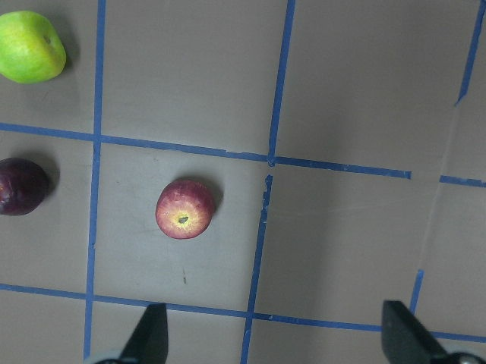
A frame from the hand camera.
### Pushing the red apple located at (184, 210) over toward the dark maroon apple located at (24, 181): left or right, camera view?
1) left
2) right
1

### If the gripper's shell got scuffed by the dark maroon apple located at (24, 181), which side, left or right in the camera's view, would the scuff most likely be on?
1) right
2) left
2

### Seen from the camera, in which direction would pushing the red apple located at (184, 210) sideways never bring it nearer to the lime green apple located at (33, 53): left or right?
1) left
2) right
2

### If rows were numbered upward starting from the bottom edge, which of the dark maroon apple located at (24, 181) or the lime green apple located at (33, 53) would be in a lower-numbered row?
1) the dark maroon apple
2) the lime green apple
1

